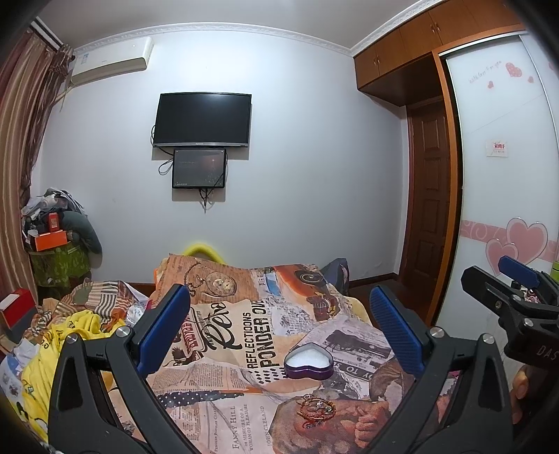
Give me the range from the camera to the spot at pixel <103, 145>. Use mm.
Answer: 1195
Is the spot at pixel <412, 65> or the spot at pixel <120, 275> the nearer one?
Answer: spot at pixel <412, 65>
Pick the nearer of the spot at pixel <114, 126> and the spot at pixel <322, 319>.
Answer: spot at pixel <322, 319>
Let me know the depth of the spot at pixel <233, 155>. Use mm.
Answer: 1544
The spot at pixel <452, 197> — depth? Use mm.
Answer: 962
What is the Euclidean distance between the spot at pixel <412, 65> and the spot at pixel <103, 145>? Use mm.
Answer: 2514
